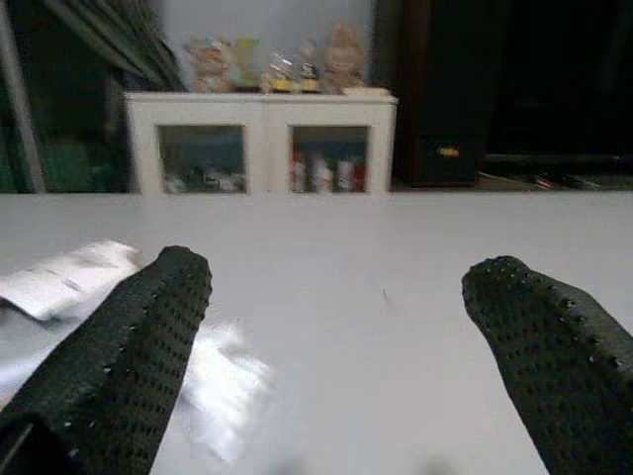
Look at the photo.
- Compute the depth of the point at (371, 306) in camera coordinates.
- The estimated depth of the point at (371, 306) from the camera is 372 millimetres.
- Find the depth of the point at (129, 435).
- Seen from the camera, the point at (129, 435) lies at a depth of 64 millimetres.
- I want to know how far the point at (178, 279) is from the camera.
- From where the picture was taken, the point at (178, 279) is about 80 millimetres away.
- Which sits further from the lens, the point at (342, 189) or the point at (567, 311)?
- Of the point at (567, 311) and the point at (342, 189), the one farther from the camera is the point at (342, 189).
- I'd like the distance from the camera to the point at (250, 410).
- Measured from the camera, the point at (250, 410) is 247 millimetres away.
